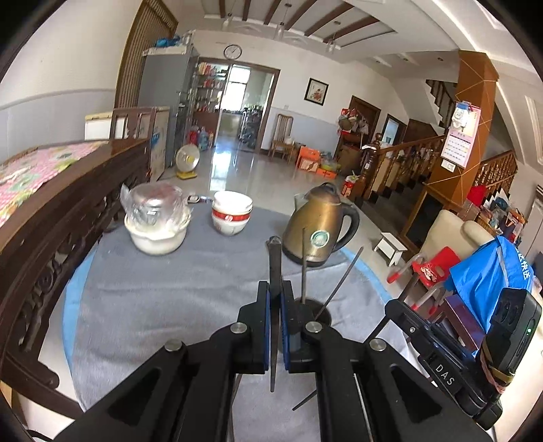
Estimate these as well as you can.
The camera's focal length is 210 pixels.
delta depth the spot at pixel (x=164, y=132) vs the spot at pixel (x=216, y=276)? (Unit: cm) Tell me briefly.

Roughly 155 centimeters.

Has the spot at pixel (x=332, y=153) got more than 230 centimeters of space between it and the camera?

yes

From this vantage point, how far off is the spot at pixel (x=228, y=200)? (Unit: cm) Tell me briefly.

I'd estimate 59 centimeters.

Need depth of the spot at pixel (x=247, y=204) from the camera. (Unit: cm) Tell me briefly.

It's 61 centimeters away.

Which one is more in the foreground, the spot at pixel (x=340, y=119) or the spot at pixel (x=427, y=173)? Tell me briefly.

The spot at pixel (x=427, y=173) is closest.

